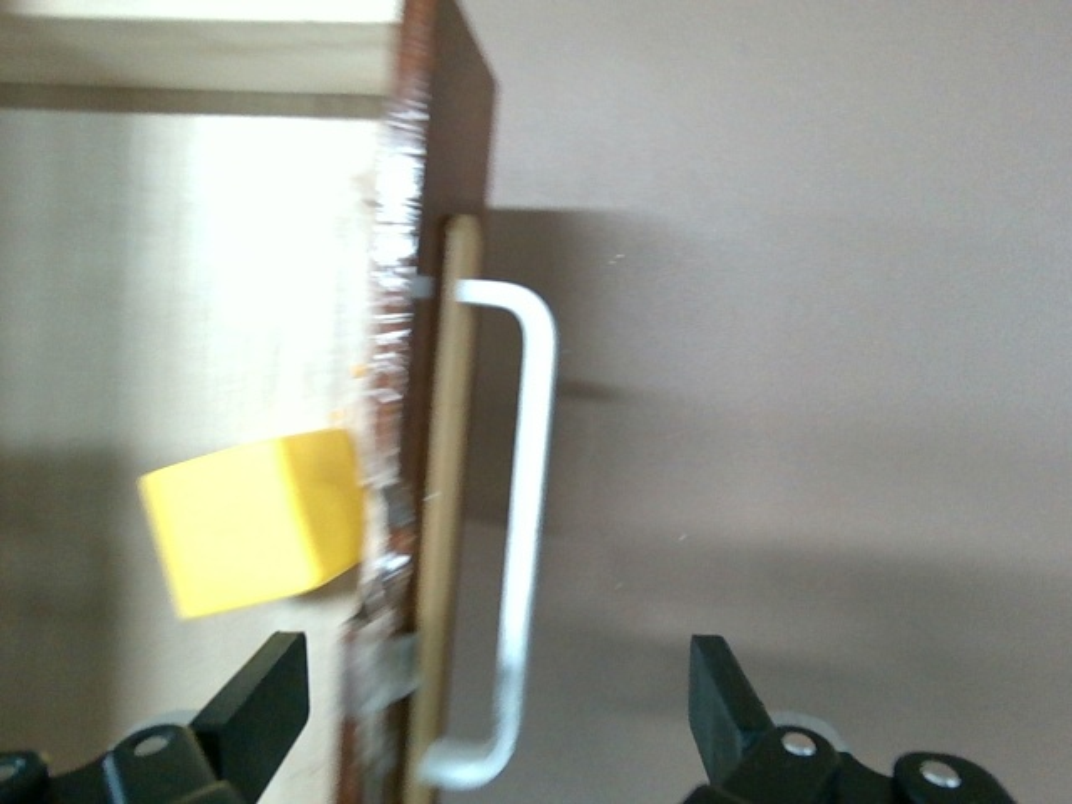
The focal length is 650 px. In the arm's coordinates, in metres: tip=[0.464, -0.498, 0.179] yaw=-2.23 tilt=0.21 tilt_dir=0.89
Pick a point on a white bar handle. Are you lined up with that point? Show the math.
White bar handle: pixel (456, 762)
Where the gripper would land: (596, 495)
Error right in the picture ~ -0.025 m
Error up in the picture ~ -0.053 m
Picture right, in the arm's axes = (cos(yaw), sin(yaw)) = (cos(-2.23), sin(-2.23)) = (-0.612, -0.790)
Picture up, in the arm's axes = (-sin(yaw), cos(yaw)) = (0.790, -0.612)
Move = error right * picture right + error up * picture up = -0.025 * (-0.612, -0.790) + (-0.053) * (0.790, -0.612) = (-0.027, 0.052) m
Goal = tip + move = (0.464, -0.498) + (-0.027, 0.052) = (0.437, -0.446) m
Distance to move = sqrt((-0.027)**2 + 0.052**2) = 0.059 m
Lined up (within 0.02 m)? 0.059 >= 0.02, so no
